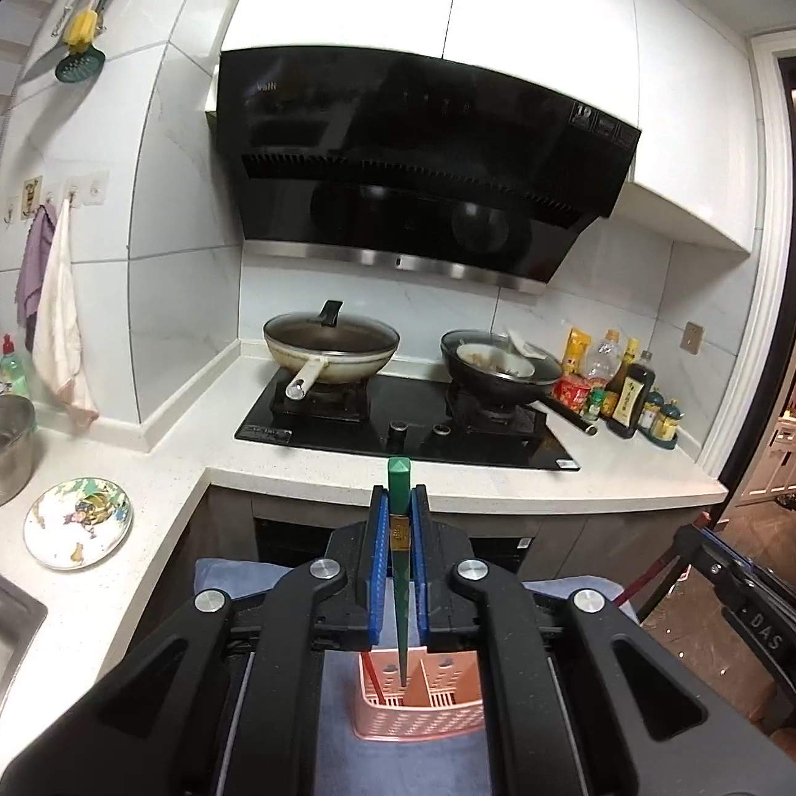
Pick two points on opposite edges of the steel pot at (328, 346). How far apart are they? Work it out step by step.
Physical size ≈ 17.4 cm
Edge pixels: (322, 308), (346, 382)
Size in the image = √((346 − 322)² + (382 − 308)²) = 78 px
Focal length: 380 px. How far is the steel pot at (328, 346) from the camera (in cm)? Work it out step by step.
Depth = focal length × physical size ÷ size in the image = 380 × 17.4 ÷ 78 = 84.8 cm
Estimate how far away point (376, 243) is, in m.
0.95
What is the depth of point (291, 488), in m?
0.64
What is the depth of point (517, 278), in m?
1.02
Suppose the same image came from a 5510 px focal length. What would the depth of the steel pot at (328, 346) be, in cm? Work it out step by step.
Depth = focal length × physical size ÷ size in the image = 5510 × 17.4 ÷ 78 = 1229.2 cm
